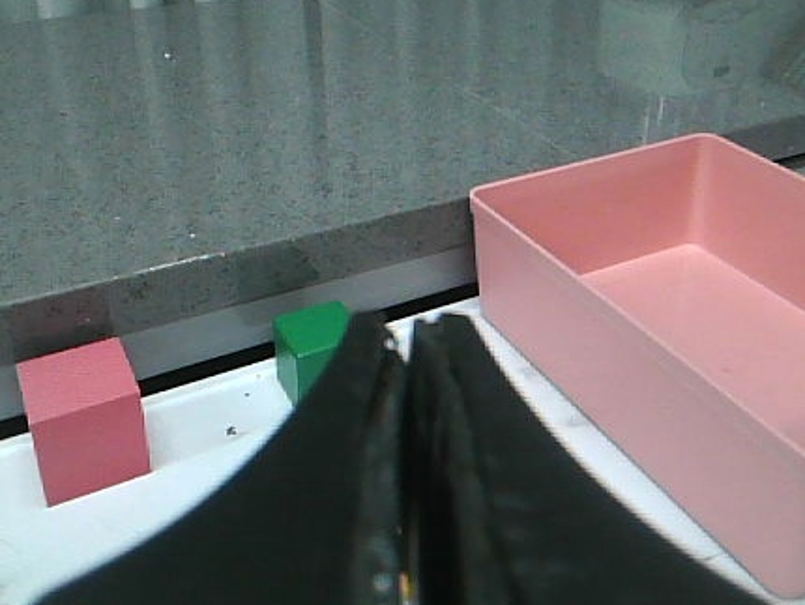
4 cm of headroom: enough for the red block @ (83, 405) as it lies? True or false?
False

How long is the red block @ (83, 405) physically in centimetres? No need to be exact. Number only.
8

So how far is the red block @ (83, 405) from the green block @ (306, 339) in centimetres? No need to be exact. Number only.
14

